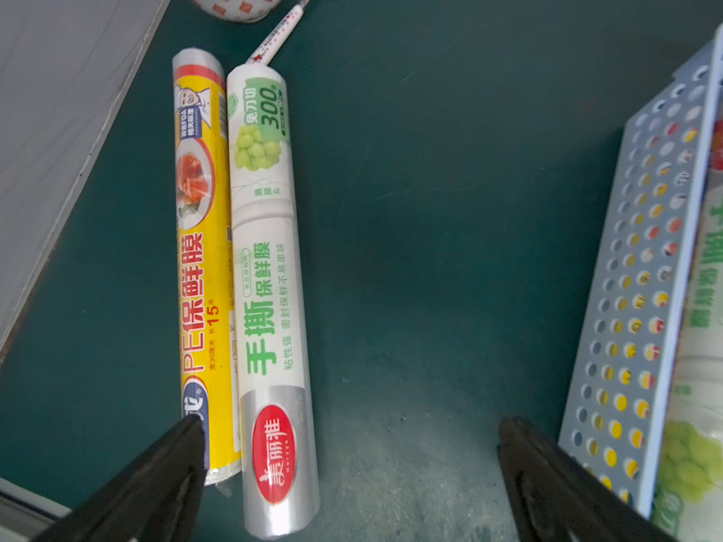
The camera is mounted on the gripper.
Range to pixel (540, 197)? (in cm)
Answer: 25.6 cm
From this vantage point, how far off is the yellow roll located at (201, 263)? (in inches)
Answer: 8.3 in
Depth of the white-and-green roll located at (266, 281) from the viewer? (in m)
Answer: 0.198 m
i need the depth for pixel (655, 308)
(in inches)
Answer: 6.7 in
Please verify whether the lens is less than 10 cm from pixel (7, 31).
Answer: No
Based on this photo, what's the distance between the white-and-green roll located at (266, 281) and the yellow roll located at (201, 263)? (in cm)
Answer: 5.3 cm
